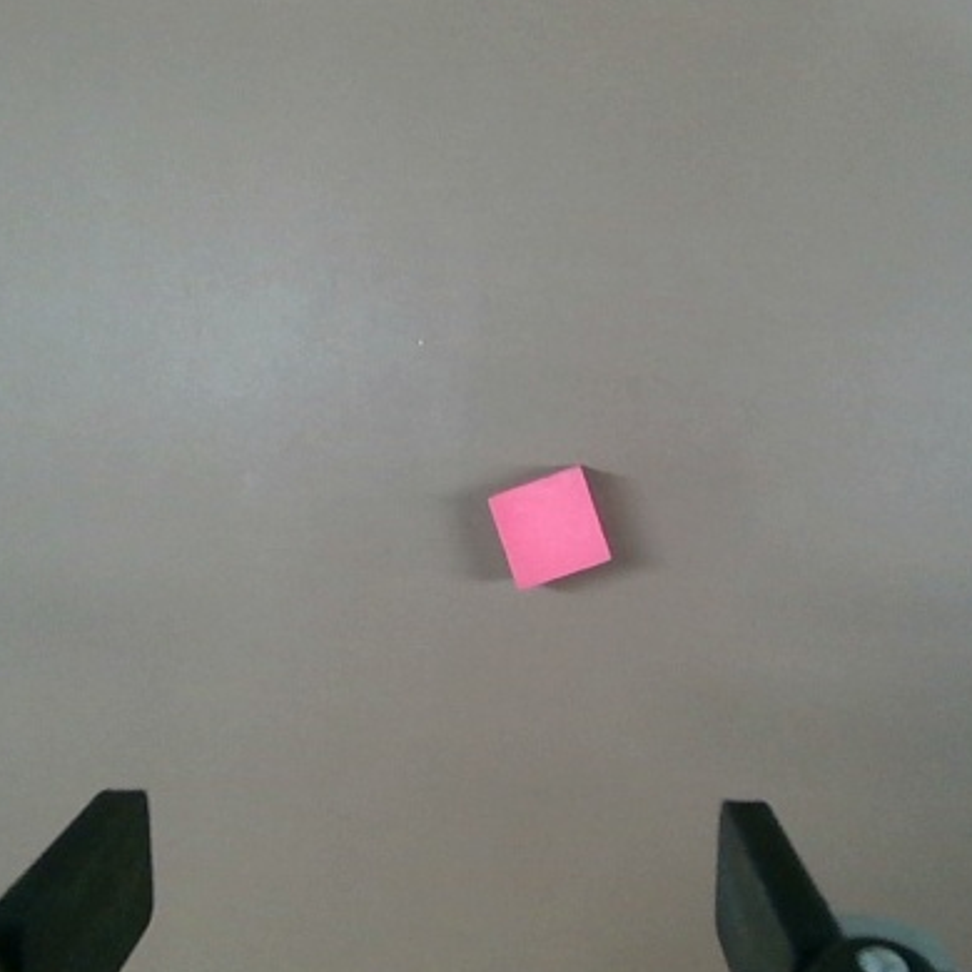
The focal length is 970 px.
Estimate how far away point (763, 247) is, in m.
0.61
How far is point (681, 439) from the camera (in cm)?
62.6
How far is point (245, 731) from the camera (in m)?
0.67
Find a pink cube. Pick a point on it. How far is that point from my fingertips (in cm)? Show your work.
Where the fingertips would meet: pixel (435, 854), depth ~ 16.4 cm
Pink cube: pixel (547, 517), depth ~ 57.8 cm
Forward = object depth - fingertip depth = 57.8 - 16.4 = 41.4 cm
Right of the fingertips ~ 4.1 cm
Down from the fingertips ~ -4.6 cm
Distance = sqrt(forward**2 + right**2 + down**2) = sqrt(41.4**2 + 4.1**2 + (-4.6)**2) = 41.9 cm
